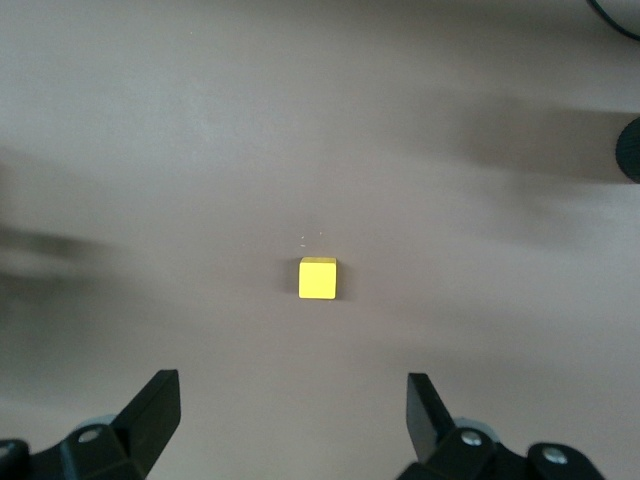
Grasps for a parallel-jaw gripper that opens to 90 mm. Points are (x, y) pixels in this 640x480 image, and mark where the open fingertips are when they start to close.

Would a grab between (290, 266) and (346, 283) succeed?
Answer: Yes

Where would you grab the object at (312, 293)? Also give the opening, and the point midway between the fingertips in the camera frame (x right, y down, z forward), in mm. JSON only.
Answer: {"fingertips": [[294, 275], [342, 276]], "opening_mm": 68, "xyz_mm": [-6, 49, 555]}

